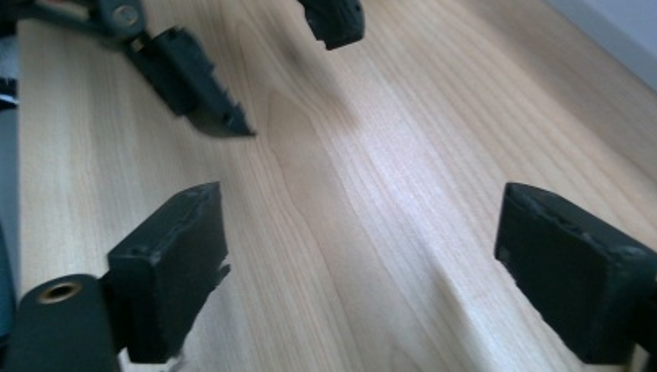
From the lens, the point at (255, 23) is about 20.2cm away.
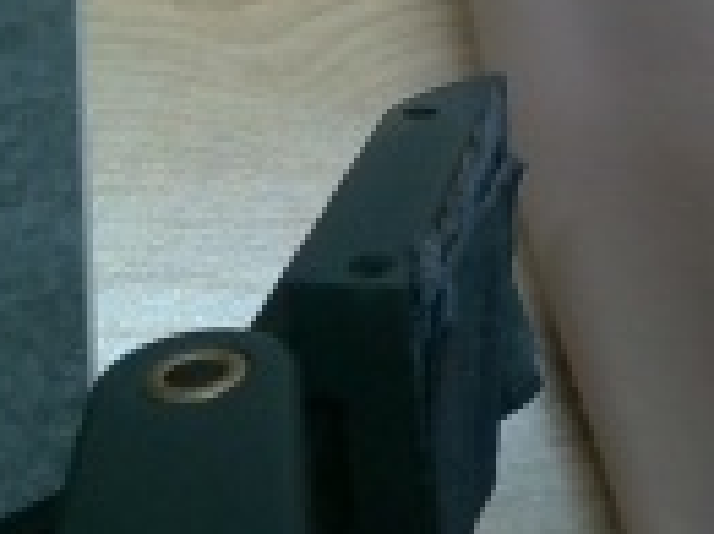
From the lens, the point at (19, 29) is about 89.2cm away.
